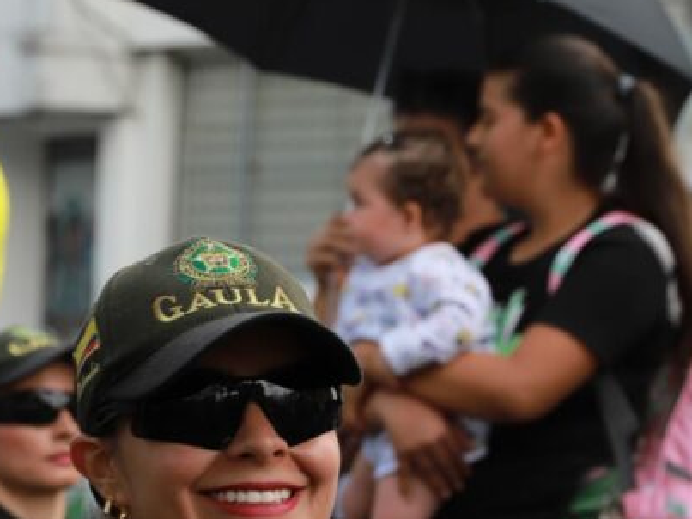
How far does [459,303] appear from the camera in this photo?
4.62 m

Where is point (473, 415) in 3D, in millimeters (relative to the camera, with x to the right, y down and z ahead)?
(240, 295, 4528)

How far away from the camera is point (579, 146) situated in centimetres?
472

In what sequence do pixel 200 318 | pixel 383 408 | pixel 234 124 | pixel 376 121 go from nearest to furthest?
1. pixel 200 318
2. pixel 383 408
3. pixel 376 121
4. pixel 234 124

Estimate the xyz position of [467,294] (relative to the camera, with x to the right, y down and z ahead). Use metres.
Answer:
(0.24, 0.07, 4.65)

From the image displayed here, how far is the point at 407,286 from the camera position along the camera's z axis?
4712 millimetres

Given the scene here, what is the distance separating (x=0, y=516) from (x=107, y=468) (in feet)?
6.12

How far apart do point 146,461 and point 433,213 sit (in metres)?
2.56

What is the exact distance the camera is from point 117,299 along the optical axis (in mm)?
2475

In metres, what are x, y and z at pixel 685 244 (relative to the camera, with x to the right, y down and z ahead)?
(0.67, -0.03, 4.76)

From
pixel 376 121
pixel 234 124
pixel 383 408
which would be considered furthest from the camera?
pixel 234 124

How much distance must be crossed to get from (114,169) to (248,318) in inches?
709

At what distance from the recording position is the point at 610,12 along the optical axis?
218 inches

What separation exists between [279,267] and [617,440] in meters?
2.07

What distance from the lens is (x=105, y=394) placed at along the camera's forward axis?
2.47m

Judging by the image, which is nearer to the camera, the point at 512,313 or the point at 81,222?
the point at 512,313

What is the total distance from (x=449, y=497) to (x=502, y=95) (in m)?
0.82

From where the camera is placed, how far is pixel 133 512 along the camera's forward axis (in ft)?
8.27

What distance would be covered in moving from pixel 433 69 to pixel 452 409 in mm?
1464

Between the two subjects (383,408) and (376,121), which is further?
(376,121)

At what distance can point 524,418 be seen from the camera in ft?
14.7

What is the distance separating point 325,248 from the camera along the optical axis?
5.06 meters
